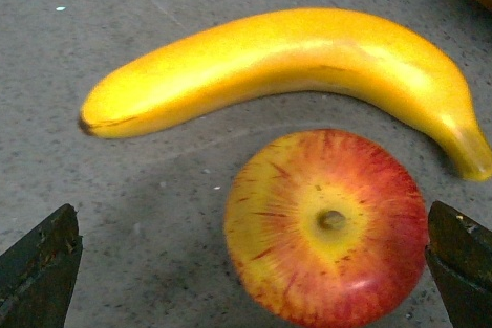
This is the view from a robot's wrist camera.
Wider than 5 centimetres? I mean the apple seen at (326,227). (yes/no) yes
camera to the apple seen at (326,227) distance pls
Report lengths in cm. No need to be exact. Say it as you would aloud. thirteen centimetres
